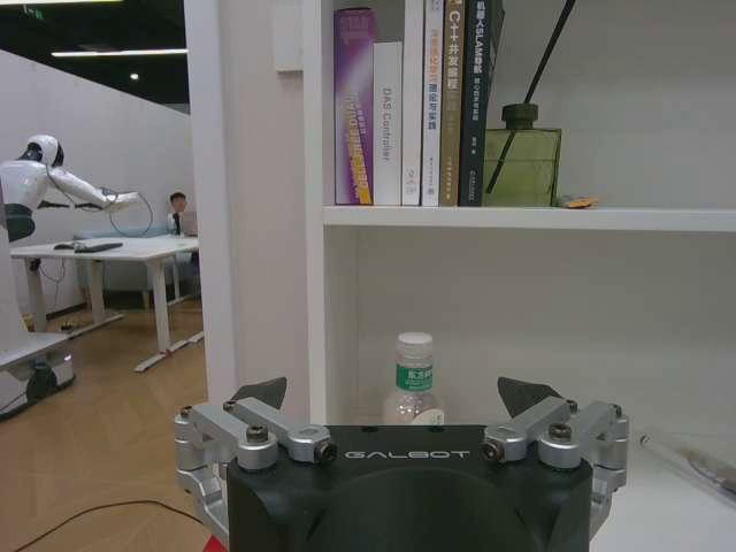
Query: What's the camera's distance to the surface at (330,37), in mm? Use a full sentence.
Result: From the lens, the surface at (330,37) is about 463 millimeters away.
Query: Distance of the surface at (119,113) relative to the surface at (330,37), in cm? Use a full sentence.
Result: The distance separating the surface at (330,37) and the surface at (119,113) is roughly 490.5 centimeters.
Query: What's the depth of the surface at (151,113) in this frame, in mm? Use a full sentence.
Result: The camera is separated from the surface at (151,113) by 4911 millimeters.
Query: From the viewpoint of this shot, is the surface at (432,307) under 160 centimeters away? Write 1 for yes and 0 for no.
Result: 1
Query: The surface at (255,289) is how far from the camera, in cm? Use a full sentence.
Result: Along the camera's viewing axis, the surface at (255,289) is 74.5 centimeters out.
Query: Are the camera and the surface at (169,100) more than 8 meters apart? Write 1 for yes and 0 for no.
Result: 0
